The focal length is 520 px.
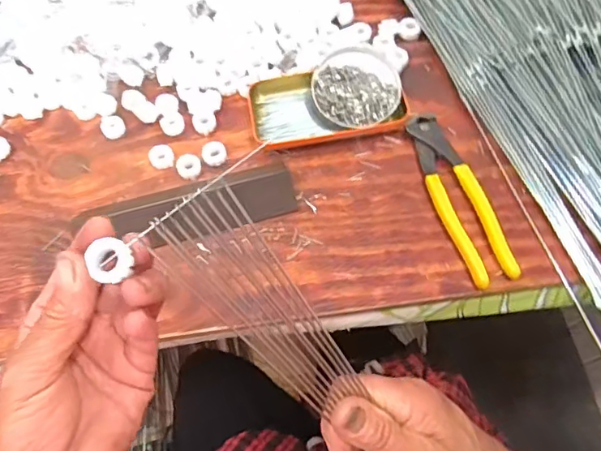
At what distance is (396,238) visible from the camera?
1.489ft

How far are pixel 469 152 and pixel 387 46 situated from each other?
0.453 feet

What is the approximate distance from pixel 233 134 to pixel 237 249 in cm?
12.3

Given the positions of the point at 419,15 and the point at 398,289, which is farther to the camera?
the point at 419,15

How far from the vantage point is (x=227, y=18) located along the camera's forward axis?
53.9 centimetres

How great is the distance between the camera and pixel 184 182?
48.1 cm

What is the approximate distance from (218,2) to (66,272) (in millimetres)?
400

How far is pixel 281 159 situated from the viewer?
0.49 metres

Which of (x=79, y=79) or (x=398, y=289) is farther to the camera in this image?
(x=79, y=79)

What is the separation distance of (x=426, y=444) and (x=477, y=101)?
13.06 inches

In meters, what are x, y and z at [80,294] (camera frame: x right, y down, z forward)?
(-0.104, 0.033, 0.240)

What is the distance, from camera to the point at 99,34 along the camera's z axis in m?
0.54

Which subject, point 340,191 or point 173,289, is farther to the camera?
point 340,191

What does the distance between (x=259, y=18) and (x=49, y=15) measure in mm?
225

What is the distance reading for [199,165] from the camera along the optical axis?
1.580 ft

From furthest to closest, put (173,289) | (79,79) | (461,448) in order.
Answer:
(79,79) → (173,289) → (461,448)

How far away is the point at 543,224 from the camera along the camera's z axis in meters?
0.46

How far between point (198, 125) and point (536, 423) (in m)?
0.99

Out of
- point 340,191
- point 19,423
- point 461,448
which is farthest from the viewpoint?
point 340,191

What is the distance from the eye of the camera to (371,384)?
30.9 centimetres

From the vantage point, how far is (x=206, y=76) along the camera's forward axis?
524mm

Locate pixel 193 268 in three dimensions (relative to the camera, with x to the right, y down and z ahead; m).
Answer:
(-0.091, 0.036, 0.436)

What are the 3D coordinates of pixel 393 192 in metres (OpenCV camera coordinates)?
(0.083, -0.030, 0.473)
